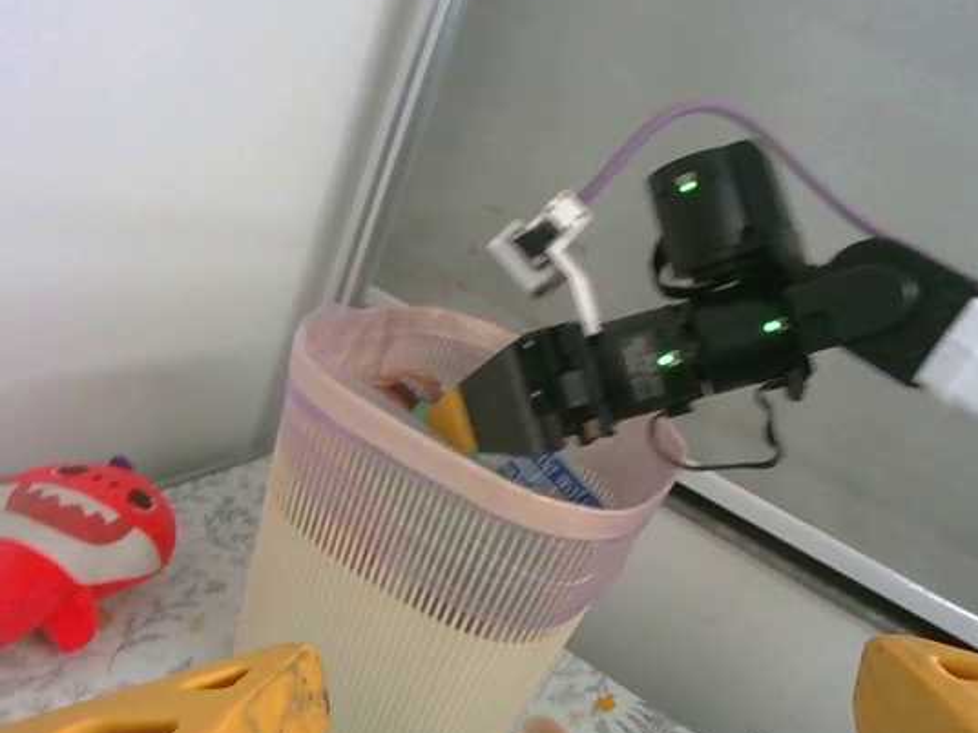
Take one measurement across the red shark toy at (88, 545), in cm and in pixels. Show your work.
Actual span ~ 13.3 cm
Edges: (88, 465), (88, 640)
Span in pixels = 640 - 465 = 175 px
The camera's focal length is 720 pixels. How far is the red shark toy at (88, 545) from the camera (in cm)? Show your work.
Distance from the camera = focal length * actual span / span in pixels = 720 * 13.3 / 175 = 54.7 cm
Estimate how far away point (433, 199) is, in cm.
83.8
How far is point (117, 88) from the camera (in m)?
0.542
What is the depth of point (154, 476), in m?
0.778
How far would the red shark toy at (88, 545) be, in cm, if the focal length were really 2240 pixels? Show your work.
Distance from the camera = focal length * actual span / span in pixels = 2240 * 13.3 / 175 = 170.2 cm
